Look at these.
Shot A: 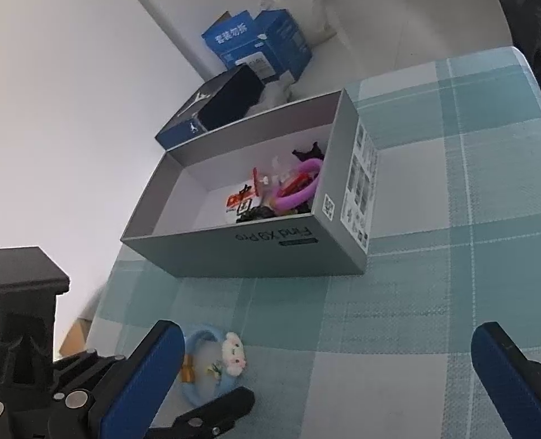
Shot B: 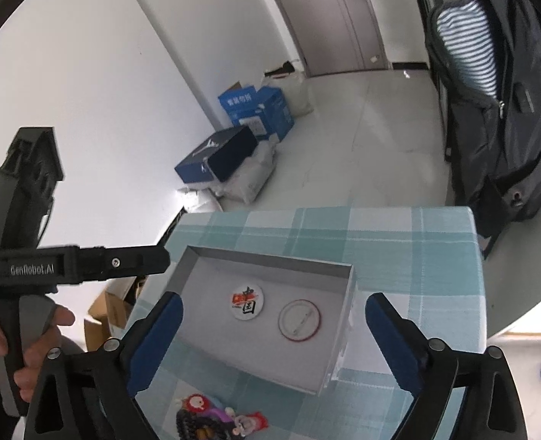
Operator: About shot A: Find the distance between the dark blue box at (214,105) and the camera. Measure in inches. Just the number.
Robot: 41.3
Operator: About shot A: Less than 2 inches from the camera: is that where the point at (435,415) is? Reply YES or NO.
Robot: NO
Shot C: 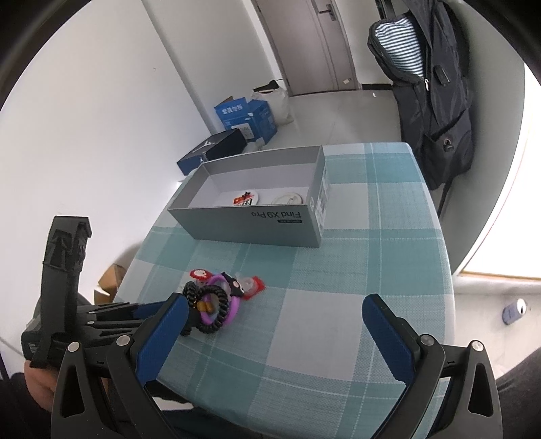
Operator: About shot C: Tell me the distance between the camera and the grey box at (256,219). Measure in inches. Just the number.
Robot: 7.8
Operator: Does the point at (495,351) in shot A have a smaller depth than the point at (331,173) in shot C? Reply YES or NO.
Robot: YES
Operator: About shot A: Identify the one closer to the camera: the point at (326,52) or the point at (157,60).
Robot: point at (157,60)
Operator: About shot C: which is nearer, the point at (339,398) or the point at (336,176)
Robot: point at (339,398)
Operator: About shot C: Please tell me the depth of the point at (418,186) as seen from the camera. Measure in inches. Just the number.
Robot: 8.3
